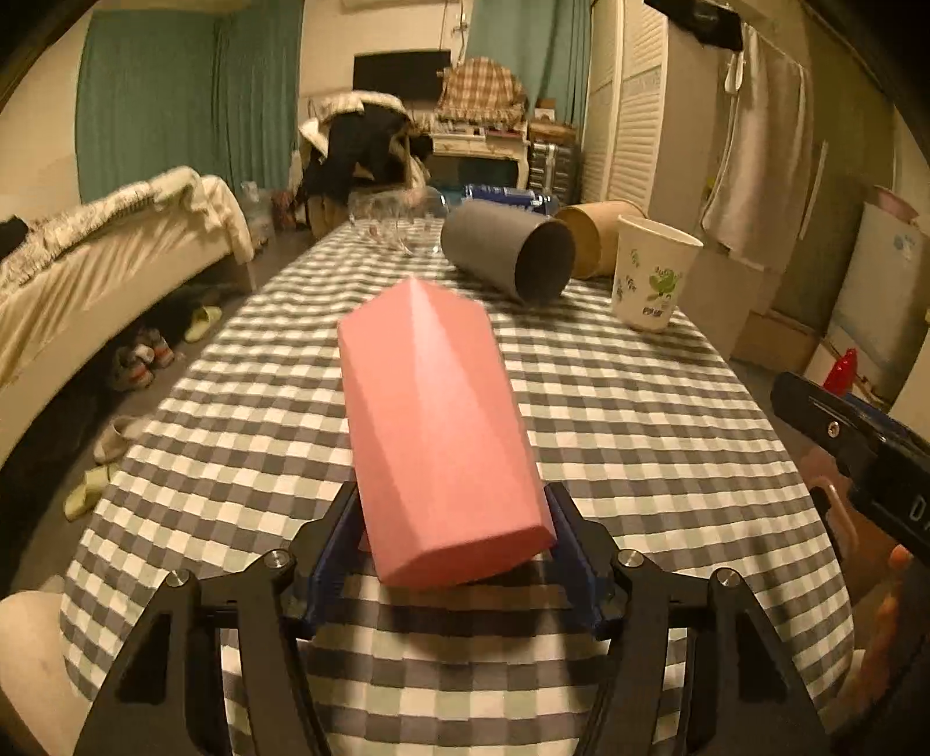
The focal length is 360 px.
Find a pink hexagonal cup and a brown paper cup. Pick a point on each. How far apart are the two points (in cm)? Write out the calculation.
Pink hexagonal cup: pixel (450, 487), depth: about 8.2 cm
Brown paper cup: pixel (592, 224), depth: about 28.2 cm
Difference in the image plane: about 22.1 cm
Depth difference = 28.2 - 8.2 = 20.0 cm
Total distance = sqrt(difference in the image plane^2 + depth difference^2) = sqrt(22.1^2 + 20.0^2) = 29.8 cm
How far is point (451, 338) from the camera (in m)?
0.107
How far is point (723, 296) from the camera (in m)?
1.096
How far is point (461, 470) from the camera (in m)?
0.085
